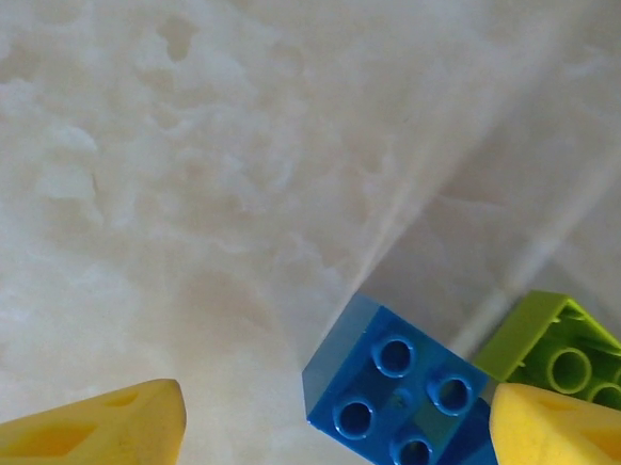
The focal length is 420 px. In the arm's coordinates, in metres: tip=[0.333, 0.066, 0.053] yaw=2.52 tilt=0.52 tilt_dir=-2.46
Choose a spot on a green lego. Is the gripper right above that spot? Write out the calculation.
Green lego: at (570, 359)
Where the gripper would land: (335, 398)
Error right in the picture ≈ 0.071 m
Error up in the picture ≈ 0.003 m
Picture right, in the arm's axes = (cos(yaw), sin(yaw)) = (cos(2.52), sin(2.52)) = (-0.813, 0.582)
Picture up, in the arm's axes = (-sin(yaw), cos(yaw)) = (-0.582, -0.813)
Move = error right × picture right + error up × picture up = 0.071 × (-0.813, 0.582) + 0.003 × (-0.582, -0.813) = (-0.059, 0.039) m
Goal = tip + move = (0.333, 0.066) + (-0.059, 0.039) = (0.274, 0.105) m
Distance to move = √((-0.059)² + 0.039²) = 0.071 m
Lined up (within 0.02 m)? 0.071 ≥ 0.02, so no
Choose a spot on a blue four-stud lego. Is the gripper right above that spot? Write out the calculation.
Blue four-stud lego: at (401, 400)
Where the gripper would land: (335, 398)
Error right in the picture ≈ 0.016 m
Error up in the picture ≈ -0.001 m
Picture right, in the arm's axes = (cos(yaw), sin(yaw)) = (cos(2.52), sin(2.52)) = (-0.813, 0.582)
Picture up, in the arm's axes = (-sin(yaw), cos(yaw)) = (-0.582, -0.813)
Move = error right × picture right + error up × picture up = 0.016 × (-0.813, 0.582) + (-0.001) × (-0.582, -0.813) = (-0.012, 0.010) m
Goal = tip + move = (0.333, 0.066) + (-0.012, 0.010) = (0.321, 0.076) m
Distance to move = √((-0.012)² + 0.010²) = 0.016 m
Lined up (within 0.02 m)? 0.016 < 0.02, so yes
